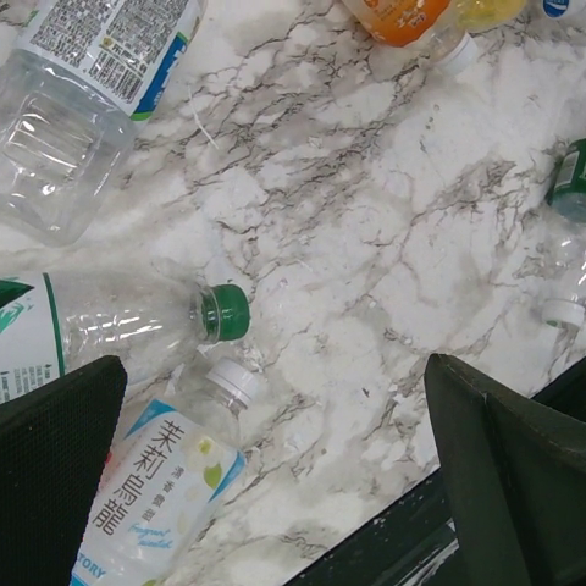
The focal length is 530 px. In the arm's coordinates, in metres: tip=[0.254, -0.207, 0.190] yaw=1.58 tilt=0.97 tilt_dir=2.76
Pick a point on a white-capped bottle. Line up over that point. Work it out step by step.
White-capped bottle: at (177, 458)
Going straight down, the gripper lands at: (144, 333)
Gap right in the picture ≈ 0.010 m
Gap up in the picture ≈ -0.061 m
Picture right, in the arm's axes = (cos(yaw), sin(yaw)) = (cos(1.58), sin(1.58)) = (-0.009, 1.000)
Picture up, in the arm's axes = (-sin(yaw), cos(yaw)) = (-1.000, -0.009)
Move = gap right × picture right + gap up × picture up = 0.010 × (-0.009, 1.000) + (-0.061) × (-1.000, -0.009) = (0.061, 0.011) m
Goal = tip + move = (0.254, -0.207) + (0.061, 0.011) = (0.315, -0.196) m
Distance to move = √(0.061² + 0.011²) = 0.062 m
Lined up before the move (within 0.02 m)? 0.062 ≥ 0.02, so no
